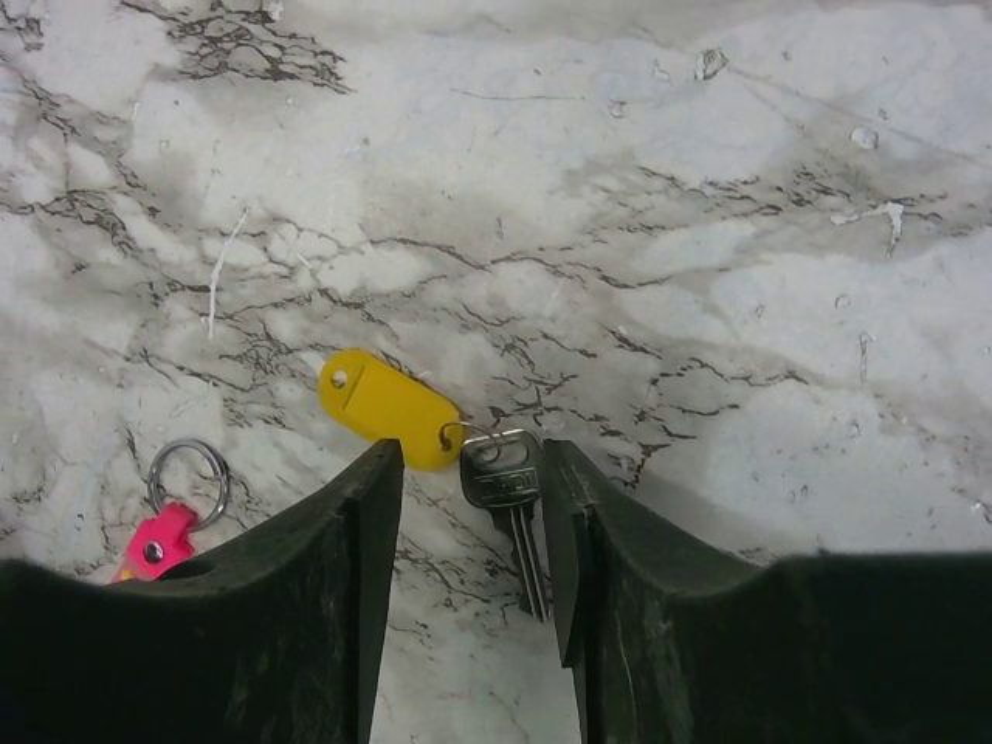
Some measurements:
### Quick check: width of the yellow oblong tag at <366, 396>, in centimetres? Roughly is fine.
Close to 2 cm.

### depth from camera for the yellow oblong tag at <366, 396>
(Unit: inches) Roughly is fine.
The camera is 7 in from the yellow oblong tag at <366, 396>.

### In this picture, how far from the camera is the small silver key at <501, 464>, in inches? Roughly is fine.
Around 7 in.

